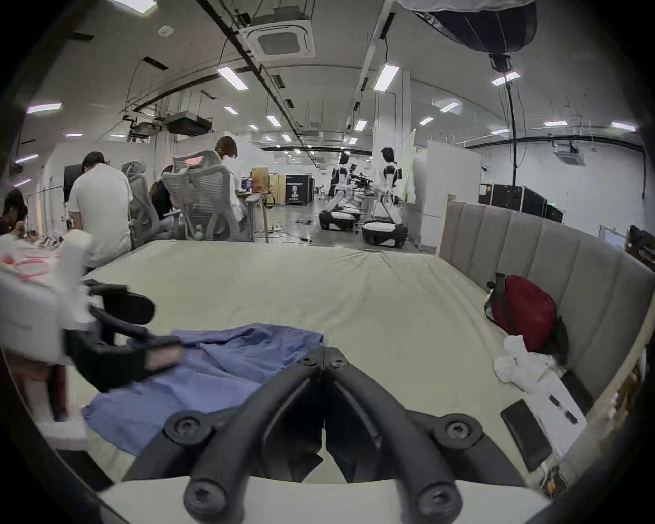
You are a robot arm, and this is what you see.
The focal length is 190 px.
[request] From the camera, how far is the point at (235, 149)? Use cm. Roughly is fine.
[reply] Around 134 cm.
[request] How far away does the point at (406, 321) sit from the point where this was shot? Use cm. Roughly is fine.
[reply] Close to 48 cm.
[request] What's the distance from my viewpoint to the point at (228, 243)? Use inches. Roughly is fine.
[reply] Depth: 41 in.
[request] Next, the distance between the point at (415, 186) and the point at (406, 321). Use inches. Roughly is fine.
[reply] Close to 130 in.
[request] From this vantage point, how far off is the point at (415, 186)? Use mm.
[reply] 3093 mm or so.
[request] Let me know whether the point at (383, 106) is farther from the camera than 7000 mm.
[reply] no
